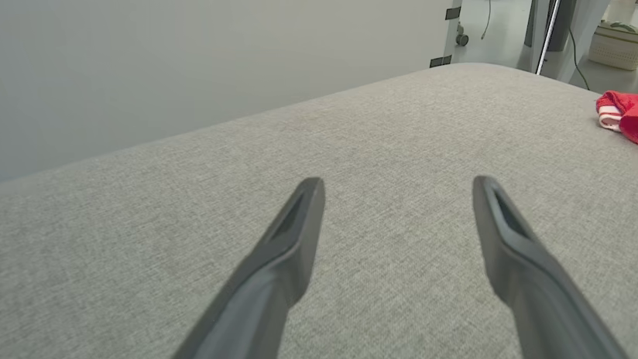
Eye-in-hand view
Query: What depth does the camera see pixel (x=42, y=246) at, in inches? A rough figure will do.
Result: 7in
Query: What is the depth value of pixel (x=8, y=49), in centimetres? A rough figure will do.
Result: 40cm
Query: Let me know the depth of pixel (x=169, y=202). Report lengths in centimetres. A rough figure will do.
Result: 22cm
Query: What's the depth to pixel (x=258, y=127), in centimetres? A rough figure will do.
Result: 31cm
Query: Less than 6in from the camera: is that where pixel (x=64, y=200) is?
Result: no
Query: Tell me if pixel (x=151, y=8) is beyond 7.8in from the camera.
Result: yes
